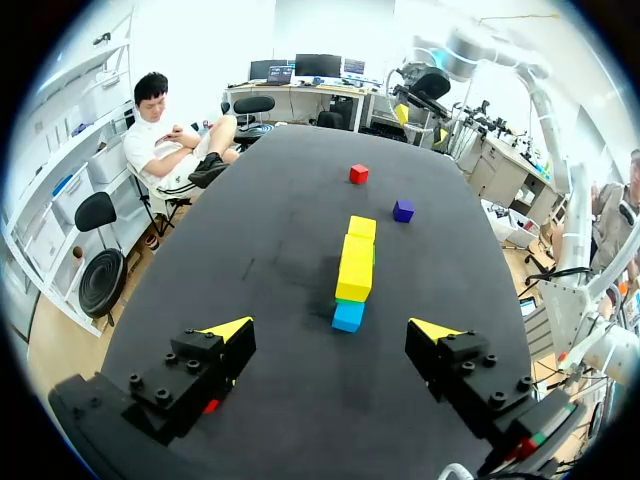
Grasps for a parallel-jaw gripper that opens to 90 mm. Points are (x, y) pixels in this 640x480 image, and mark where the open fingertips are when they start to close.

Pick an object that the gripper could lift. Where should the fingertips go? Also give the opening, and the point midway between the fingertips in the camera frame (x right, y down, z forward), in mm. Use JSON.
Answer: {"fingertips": [[388, 212], [413, 216]], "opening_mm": 53, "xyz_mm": [140, -59, 389]}

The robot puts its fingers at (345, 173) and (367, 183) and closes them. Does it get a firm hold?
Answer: Yes

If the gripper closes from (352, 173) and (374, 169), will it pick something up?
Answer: No

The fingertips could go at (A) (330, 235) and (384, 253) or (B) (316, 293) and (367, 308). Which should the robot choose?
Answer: A

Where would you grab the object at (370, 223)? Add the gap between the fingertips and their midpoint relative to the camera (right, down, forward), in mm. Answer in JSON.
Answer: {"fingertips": [[330, 260], [376, 269]], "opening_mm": 55, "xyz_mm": [28, 23, 239]}

